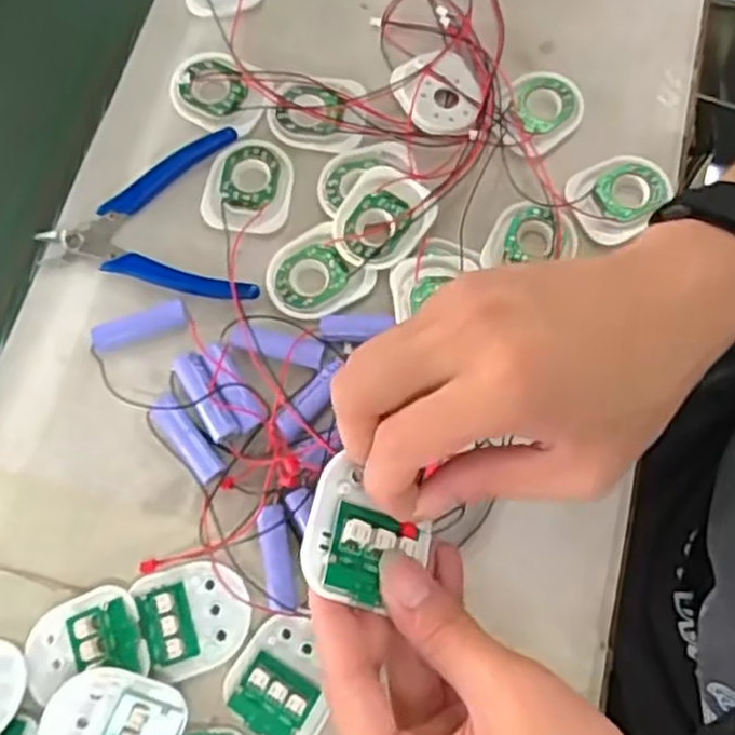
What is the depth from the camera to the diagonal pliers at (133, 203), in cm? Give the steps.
Edge pixels: (36, 238), (258, 296)
True span parallel to the image plane ≈ 13.0 cm
Span in the image = √((258 − 36)² + (296 − 238)²) = 229 px
Focal length ≈ 790 px
Depth = focal length × true span ÷ span in the image = 790 × 13.0 ÷ 229 = 44.8 cm
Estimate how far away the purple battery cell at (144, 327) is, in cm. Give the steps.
Edge pixels: (89, 345), (185, 311)
True span parallel to the image plane ≈ 5.5 cm
Span in the image = √((185 − 89)² + (345 − 311)²) = 102 px
Depth = focal length × true span ÷ span in the image = 790 × 5.5 ÷ 102 = 42.6 cm
